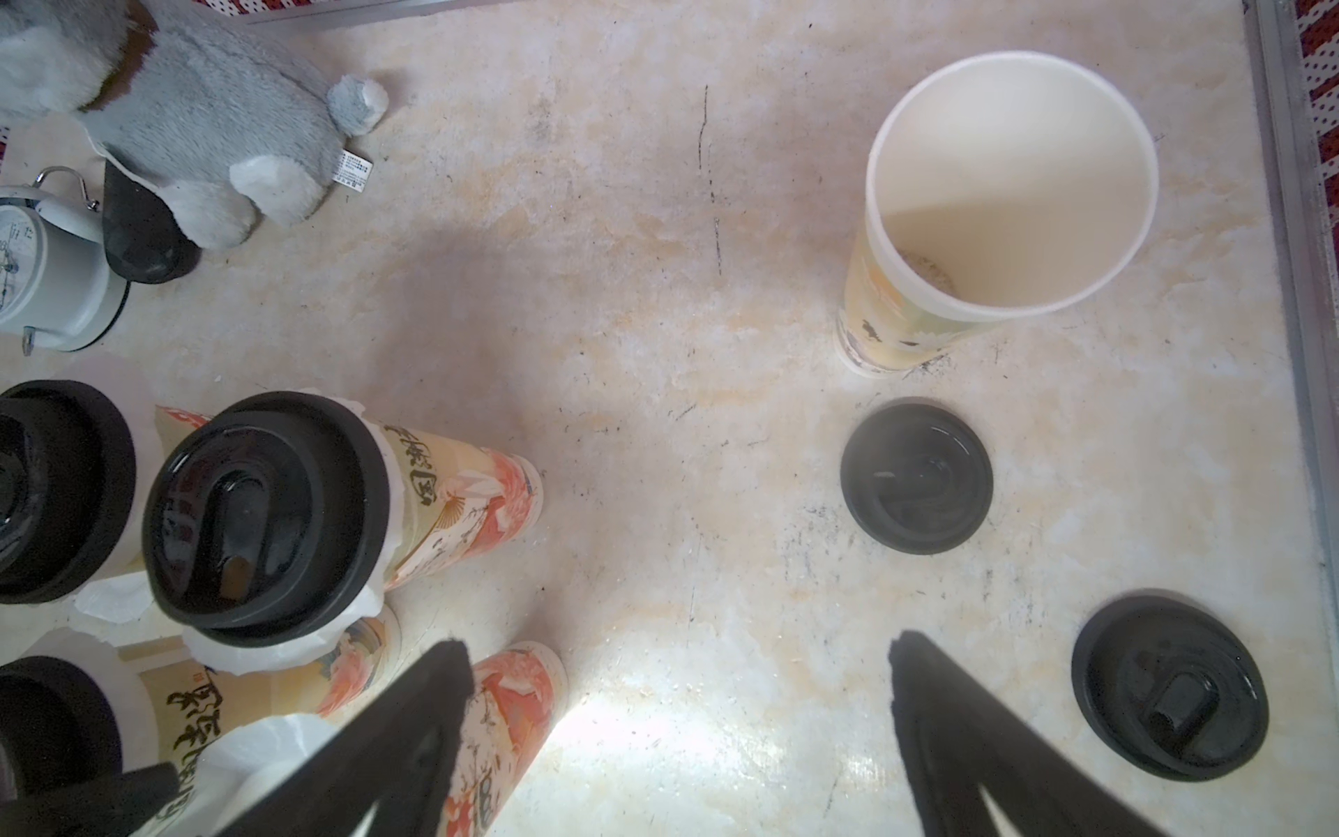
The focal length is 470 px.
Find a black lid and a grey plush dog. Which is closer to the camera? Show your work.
Black lid: pixel (267, 510), depth: about 16.8 cm
Grey plush dog: pixel (220, 120), depth: about 34.1 cm
Comparison: 16.8 < 34.1
Closer: black lid
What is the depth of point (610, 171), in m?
0.376
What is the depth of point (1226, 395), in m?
0.287
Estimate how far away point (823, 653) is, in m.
0.305
